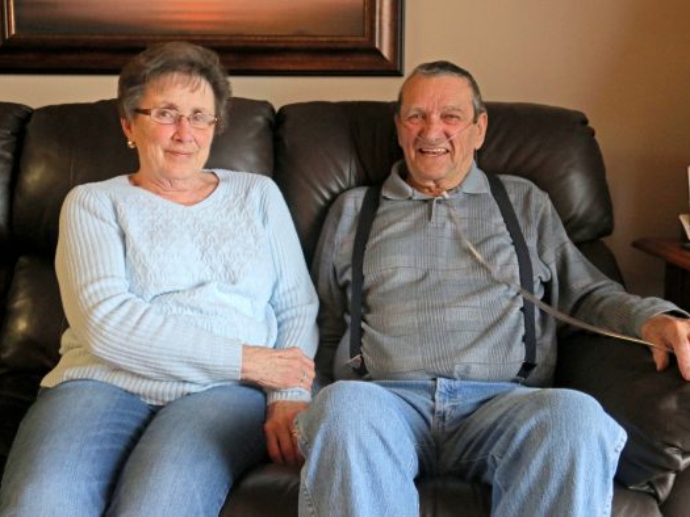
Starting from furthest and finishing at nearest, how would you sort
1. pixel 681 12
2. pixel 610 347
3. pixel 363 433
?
pixel 681 12, pixel 610 347, pixel 363 433

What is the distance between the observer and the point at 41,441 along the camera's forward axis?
4.14ft

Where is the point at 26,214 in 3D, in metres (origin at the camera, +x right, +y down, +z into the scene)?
(-0.71, -0.10, 1.84)

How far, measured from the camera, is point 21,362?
1.81 m

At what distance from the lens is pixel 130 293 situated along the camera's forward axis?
1.48m

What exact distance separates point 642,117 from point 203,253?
1.27m

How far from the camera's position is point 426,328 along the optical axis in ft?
4.98

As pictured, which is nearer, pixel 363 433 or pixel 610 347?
pixel 363 433

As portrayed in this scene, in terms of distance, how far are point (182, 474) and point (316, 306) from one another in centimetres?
50

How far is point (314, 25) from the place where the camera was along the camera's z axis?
6.95ft

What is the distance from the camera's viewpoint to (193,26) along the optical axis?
2.13 m

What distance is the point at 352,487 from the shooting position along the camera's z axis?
1114 mm

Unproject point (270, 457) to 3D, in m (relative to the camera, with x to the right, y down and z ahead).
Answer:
(-0.13, 0.34, 1.38)

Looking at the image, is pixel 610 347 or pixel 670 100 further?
pixel 670 100

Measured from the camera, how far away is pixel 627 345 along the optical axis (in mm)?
1444

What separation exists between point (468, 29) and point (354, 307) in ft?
3.01

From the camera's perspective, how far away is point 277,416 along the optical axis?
1403 mm

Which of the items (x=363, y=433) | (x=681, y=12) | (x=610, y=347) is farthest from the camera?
(x=681, y=12)

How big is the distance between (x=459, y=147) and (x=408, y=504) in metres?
0.77

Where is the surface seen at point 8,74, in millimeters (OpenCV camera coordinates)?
(-896, -492, 2181)

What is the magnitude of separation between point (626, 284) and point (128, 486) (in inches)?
59.5

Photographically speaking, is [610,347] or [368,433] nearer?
[368,433]

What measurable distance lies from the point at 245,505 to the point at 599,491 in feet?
1.70
